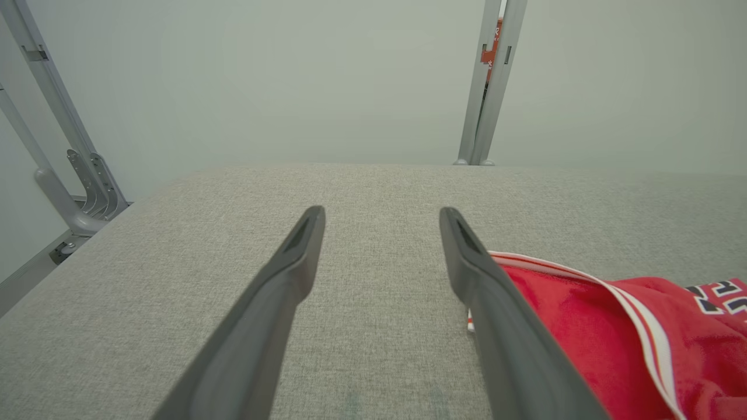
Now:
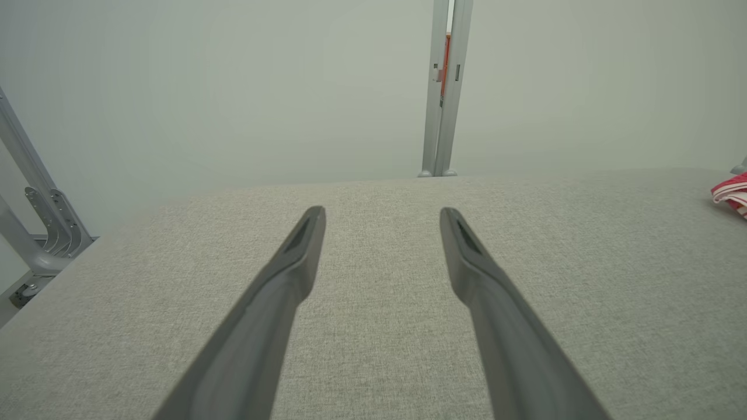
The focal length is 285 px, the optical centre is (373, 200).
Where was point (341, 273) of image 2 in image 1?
[381, 260]
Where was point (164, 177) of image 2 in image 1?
[198, 147]
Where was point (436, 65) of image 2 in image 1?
[485, 46]
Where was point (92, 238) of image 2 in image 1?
[127, 202]
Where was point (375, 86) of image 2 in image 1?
[417, 64]
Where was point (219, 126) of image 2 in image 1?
[254, 100]
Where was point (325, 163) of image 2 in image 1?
[358, 144]
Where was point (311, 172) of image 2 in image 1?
[342, 152]
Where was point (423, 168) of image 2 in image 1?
[460, 155]
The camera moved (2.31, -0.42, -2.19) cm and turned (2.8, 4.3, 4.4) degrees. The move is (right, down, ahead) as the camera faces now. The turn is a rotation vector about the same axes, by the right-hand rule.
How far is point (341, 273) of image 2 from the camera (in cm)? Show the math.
Same point in image 1: (381, 260)
Lens distortion: small
Without the rotation = (381, 260) rotated by (-2.8, -4.3, -4.4) degrees = (365, 275)
Parallax in x = 365 - 341 = 24 px
Pixels from centre = 365 - 373 = -8 px
Depth = (focal length · move right - pixels from centre · move ahead) / parallax = (285 · 2.31 - (-8) · (-2.19)) / 24 = (658.35 - 17.52) / 24 = 640.83 / 24 = 26.7 cm
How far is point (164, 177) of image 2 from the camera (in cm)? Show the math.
Same point in image 1: (198, 147)
Lens distortion: small
Without the rotation = (198, 147) rotated by (-2.8, -4.3, -4.4) degrees = (165, 174)
Parallax in y = 174 - 177 = -3 px, too small to triangulate
Estimated depth ≈ 72.3 cm
